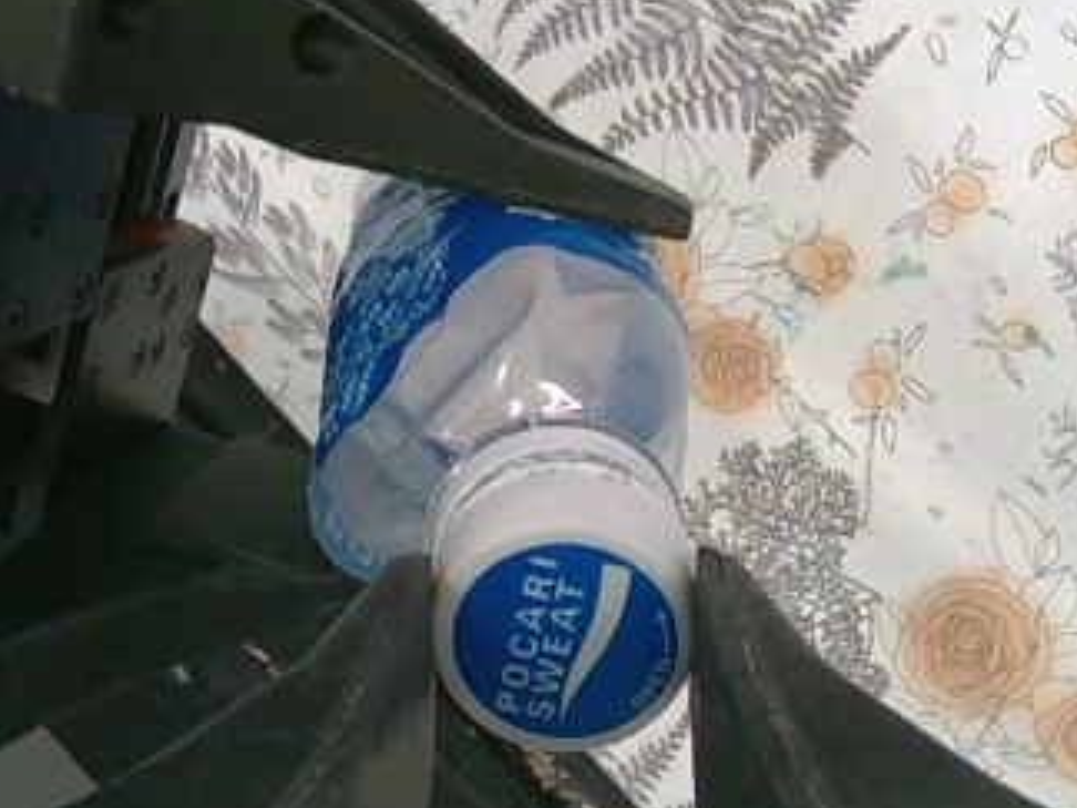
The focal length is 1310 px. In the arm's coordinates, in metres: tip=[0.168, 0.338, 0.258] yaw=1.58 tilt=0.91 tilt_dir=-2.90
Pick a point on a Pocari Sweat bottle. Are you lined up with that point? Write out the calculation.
Pocari Sweat bottle: pixel (503, 370)
Spot straight below the gripper: (570, 588)
Offset right in the picture ≈ -0.018 m
Offset up in the picture ≈ 0.026 m
Picture right, in the arm's axes = (cos(yaw), sin(yaw)) = (cos(1.58), sin(1.58)) = (-0.009, 1.000)
Picture up, in the arm's axes = (-sin(yaw), cos(yaw)) = (-1.000, -0.009)
Move = offset right × picture right + offset up × picture up = -0.018 × (-0.009, 1.000) + 0.026 × (-1.000, -0.009) = (-0.026, -0.018) m
Target = tip + move = (0.168, 0.338) + (-0.026, -0.018) = (0.142, 0.320) m
Length of the move = √((-0.026)² + (-0.018)²) = 0.032 m
Lined up (within 0.02 m)? 0.032 ≥ 0.02, so no
